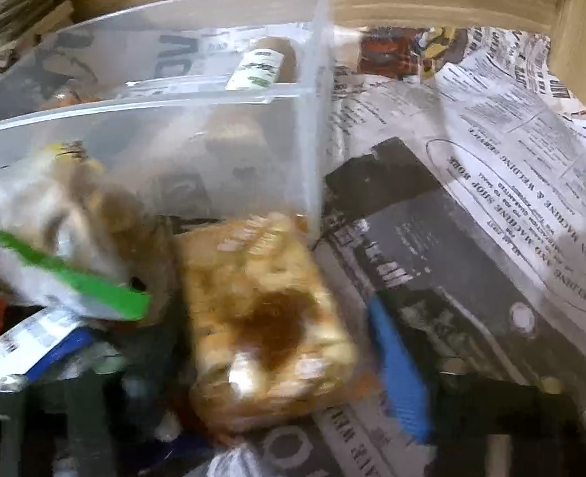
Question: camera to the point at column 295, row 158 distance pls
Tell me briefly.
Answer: The point at column 295, row 158 sits about 12.6 cm away.

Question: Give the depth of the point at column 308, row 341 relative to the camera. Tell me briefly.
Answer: Looks like 9.6 cm.

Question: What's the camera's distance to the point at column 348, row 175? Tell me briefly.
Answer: About 17.8 cm.

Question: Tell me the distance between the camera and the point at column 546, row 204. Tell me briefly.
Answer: Close to 15.4 cm.

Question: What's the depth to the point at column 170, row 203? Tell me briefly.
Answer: 16.7 cm.

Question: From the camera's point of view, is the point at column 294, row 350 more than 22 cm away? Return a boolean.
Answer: False

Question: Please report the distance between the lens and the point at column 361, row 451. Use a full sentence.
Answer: The camera is 9.5 cm from the point at column 361, row 451.

